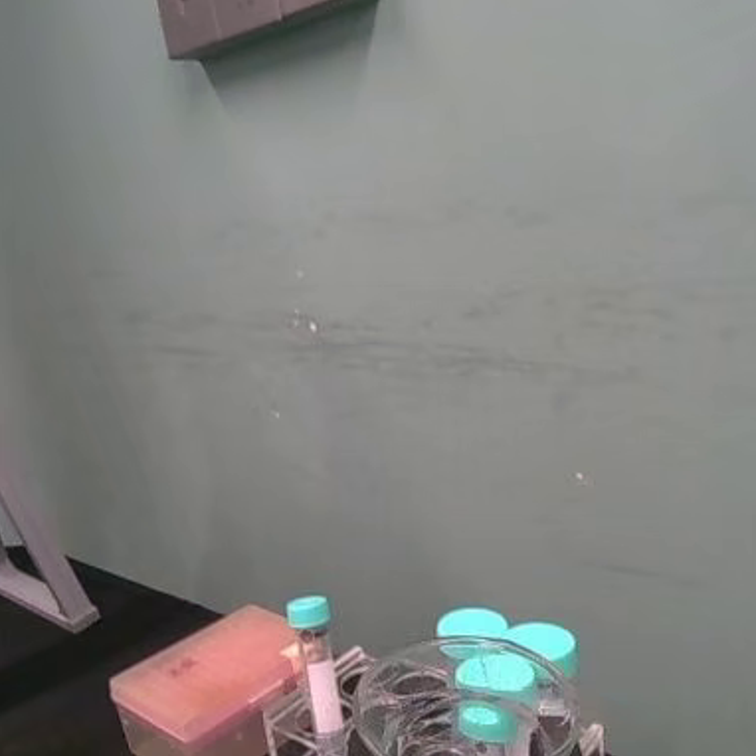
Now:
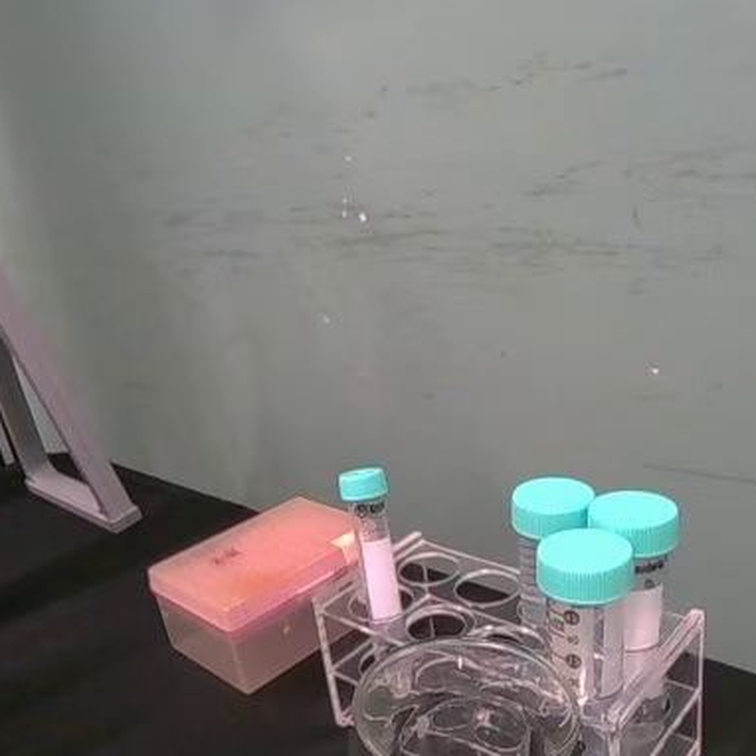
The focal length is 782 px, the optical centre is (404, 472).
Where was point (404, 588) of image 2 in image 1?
[345, 702]
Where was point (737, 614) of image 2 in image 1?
[661, 699]
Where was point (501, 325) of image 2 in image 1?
[441, 430]
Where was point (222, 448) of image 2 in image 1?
[176, 533]
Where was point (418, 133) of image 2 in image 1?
[363, 256]
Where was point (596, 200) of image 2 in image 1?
[523, 324]
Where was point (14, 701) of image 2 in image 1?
out of view
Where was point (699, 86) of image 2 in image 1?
[608, 233]
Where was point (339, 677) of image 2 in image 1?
out of view
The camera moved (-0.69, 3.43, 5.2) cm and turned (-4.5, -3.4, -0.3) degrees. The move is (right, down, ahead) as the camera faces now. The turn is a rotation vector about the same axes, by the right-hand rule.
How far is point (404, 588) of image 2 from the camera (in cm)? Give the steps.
In image 1: (345, 702)
Lens distortion: small
Without the rotation = (345, 702) rotated by (4.5, 3.4, 0.3) degrees = (391, 636)
Parallax in y = 636 - 588 = 48 px
Pixels from centre = 636 - 472 = 164 px
Depth = (focal length · move down - pixels from centre · move ahead) / parallax = (782 · 3.43 - 164 · 5.2) / 48 = (2682.26 - 852.8) / 48 = 1829.46 / 48 = 38.1 cm
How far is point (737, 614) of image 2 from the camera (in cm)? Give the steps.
In image 1: (661, 699)
Lens distortion: small
Without the rotation = (661, 699) rotated by (4.5, 3.4, 0.3) degrees = (707, 639)
Parallax in x = 707 - 737 = -30 px
Pixels from centre = 707 - 404 = 303 px
Depth = (focal length · move right - pixels from centre · move ahead) / parallax = (782 · (-0.69) - 303 · 5.2) / (-30) = (-539.58 - 1575.6) / (-30) = -2115.18 / (-30) = 70.5 cm
